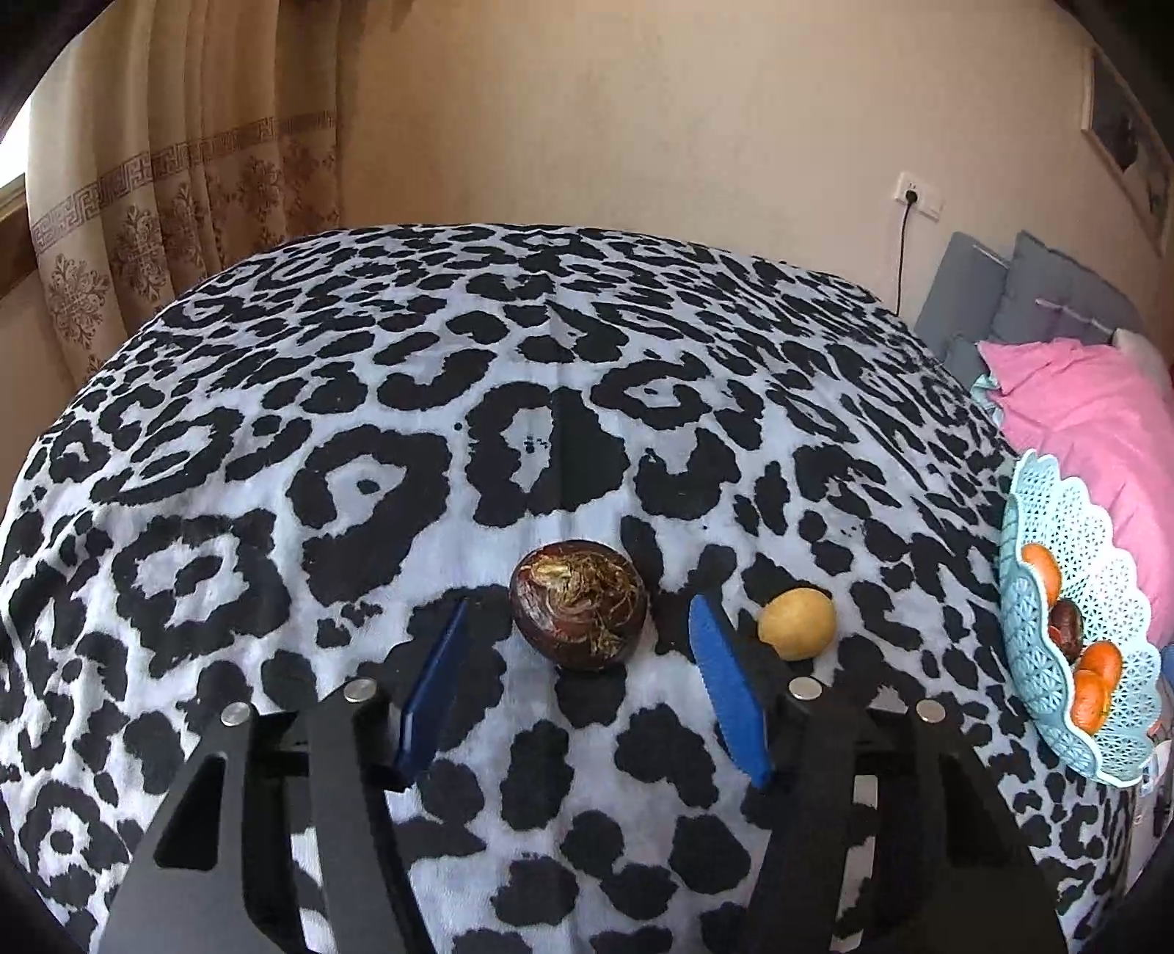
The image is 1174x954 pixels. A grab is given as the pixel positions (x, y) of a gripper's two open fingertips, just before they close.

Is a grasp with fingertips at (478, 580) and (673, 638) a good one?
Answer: Yes

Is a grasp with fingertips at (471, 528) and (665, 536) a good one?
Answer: No

